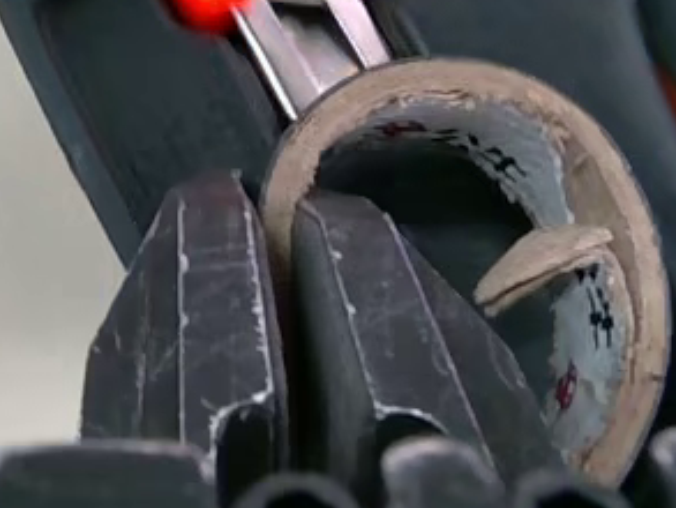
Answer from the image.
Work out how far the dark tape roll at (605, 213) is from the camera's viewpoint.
About 0.101 m.
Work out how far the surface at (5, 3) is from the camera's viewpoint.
About 0.114 m.
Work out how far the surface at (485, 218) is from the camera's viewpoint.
About 0.120 m.
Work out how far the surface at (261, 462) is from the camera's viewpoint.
About 0.063 m.
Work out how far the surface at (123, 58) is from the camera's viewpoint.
About 0.117 m.
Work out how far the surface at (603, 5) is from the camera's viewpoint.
About 0.133 m.
